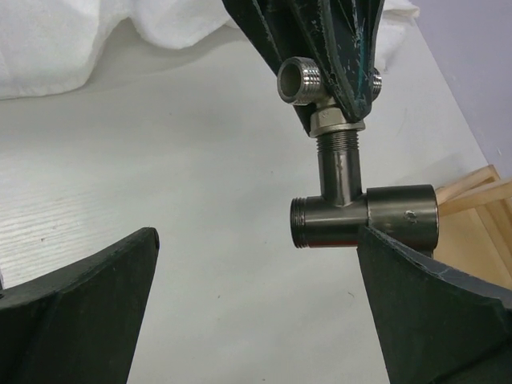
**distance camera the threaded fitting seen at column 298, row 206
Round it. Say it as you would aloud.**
seventeen centimetres

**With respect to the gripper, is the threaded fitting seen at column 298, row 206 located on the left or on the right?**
right

